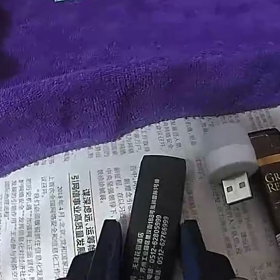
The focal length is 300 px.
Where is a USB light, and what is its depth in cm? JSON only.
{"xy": [231, 164], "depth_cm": 12.3}
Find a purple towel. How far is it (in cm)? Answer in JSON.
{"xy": [154, 49], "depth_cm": 17.9}
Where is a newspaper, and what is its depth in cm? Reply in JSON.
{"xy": [35, 204], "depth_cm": 13.2}
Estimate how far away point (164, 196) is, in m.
0.125
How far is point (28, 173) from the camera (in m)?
0.140
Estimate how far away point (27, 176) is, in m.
0.139
